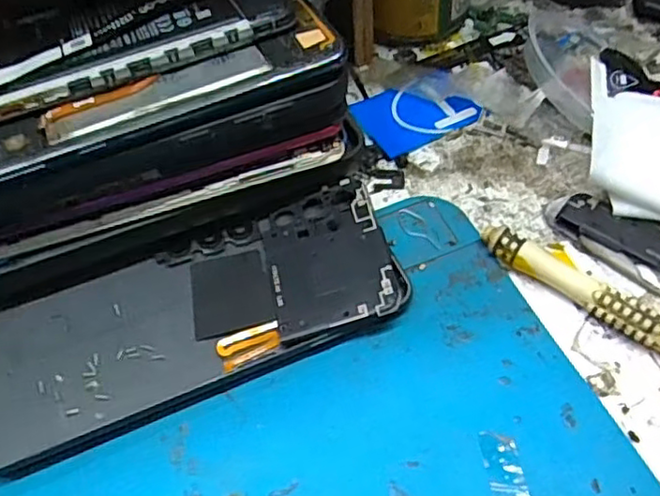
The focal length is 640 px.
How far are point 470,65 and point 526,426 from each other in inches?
7.83

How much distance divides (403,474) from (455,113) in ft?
0.590

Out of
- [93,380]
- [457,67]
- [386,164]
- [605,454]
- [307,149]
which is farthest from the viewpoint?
[457,67]

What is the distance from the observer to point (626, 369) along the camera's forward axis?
23.0cm

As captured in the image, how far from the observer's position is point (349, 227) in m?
0.261

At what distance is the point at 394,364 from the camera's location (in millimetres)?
238

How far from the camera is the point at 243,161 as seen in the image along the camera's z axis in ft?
0.834

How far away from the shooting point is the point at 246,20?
0.776 feet

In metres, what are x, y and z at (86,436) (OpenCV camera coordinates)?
(-0.084, 0.065, 0.226)

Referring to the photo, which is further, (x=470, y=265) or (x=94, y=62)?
(x=470, y=265)

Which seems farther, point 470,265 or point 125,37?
point 470,265

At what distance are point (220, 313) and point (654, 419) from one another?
0.164 m

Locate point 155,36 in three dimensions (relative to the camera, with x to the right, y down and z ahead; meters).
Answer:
(-0.063, -0.076, 0.237)

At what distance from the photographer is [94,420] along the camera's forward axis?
0.749 ft

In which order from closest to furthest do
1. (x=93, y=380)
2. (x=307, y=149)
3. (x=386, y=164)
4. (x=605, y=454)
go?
(x=605, y=454)
(x=93, y=380)
(x=307, y=149)
(x=386, y=164)

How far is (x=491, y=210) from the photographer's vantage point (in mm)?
282

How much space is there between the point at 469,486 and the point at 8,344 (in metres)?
0.174

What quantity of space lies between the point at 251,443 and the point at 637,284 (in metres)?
0.163

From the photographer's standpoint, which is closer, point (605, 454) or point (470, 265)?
point (605, 454)

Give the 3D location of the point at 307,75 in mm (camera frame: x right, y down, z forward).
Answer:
(-8, -62, 230)

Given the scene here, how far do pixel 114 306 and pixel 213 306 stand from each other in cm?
3.8

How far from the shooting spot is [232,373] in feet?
0.767

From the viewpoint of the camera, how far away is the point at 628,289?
0.831 feet
